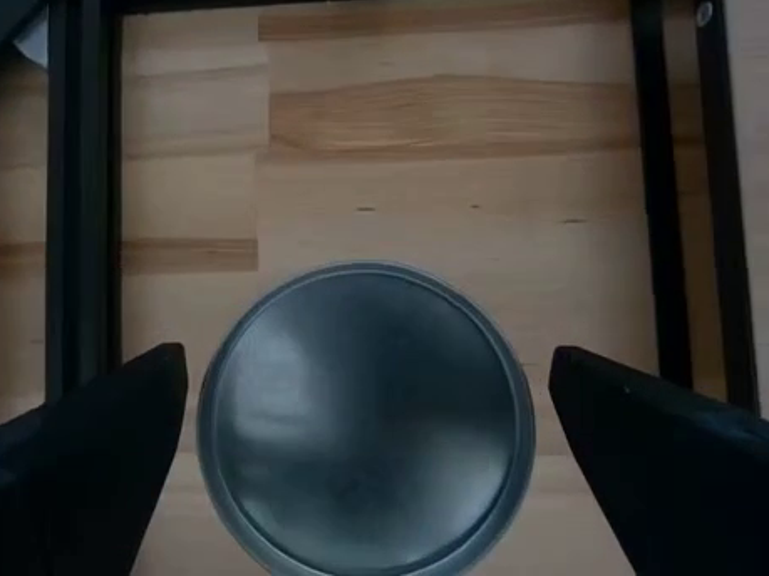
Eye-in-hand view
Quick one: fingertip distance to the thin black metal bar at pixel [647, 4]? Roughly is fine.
That's about 20 centimetres.
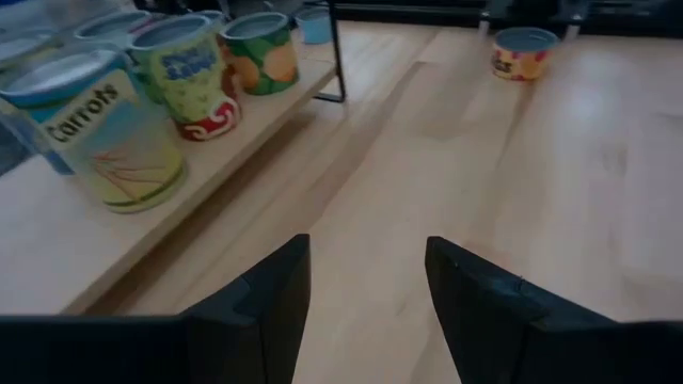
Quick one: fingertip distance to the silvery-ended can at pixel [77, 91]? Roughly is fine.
That's about 19 centimetres.
